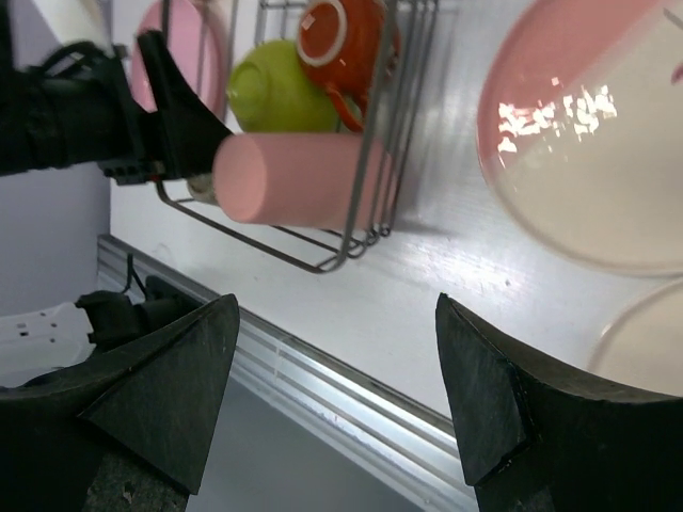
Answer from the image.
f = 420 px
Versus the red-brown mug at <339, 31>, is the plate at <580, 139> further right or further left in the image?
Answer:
Right.
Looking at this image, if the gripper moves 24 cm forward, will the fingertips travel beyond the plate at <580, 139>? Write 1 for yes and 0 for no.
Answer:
1
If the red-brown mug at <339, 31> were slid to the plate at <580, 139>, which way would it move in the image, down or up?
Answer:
Down.
